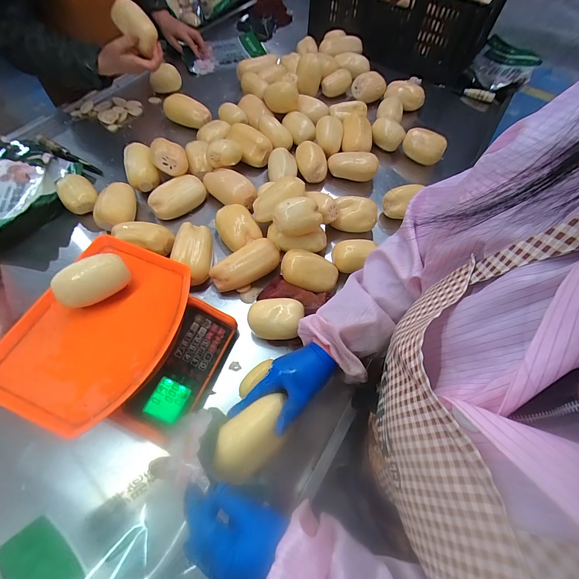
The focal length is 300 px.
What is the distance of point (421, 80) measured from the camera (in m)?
0.977

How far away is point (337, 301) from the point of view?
0.446m

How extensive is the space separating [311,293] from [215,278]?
0.653 ft

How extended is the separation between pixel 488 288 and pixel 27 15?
1.035 m

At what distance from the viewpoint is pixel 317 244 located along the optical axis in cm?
65.0

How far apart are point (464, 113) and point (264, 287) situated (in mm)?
903

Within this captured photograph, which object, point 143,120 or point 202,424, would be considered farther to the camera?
point 143,120

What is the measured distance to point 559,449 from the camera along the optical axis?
151 millimetres

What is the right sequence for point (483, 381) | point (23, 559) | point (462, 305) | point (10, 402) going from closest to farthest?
point (483, 381)
point (462, 305)
point (23, 559)
point (10, 402)

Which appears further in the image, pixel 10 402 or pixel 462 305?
pixel 10 402

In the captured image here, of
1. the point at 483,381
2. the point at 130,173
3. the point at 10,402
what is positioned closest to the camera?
the point at 483,381

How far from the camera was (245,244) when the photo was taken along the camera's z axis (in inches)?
24.83

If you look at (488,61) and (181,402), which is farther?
(488,61)

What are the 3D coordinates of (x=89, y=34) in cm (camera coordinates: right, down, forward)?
(-48.4, -61.5, 72.5)

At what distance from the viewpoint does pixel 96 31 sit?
2.392ft

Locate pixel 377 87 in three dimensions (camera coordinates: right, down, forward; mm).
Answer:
(260, -599, 890)

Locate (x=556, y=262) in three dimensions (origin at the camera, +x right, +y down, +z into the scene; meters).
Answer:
(0.161, -0.016, 0.181)

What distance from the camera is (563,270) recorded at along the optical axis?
175 mm

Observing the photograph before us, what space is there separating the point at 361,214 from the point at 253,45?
2.597ft

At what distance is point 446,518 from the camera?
206mm

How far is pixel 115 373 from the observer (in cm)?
43.9

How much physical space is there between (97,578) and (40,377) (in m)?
0.261

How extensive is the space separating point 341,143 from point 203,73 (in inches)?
21.39
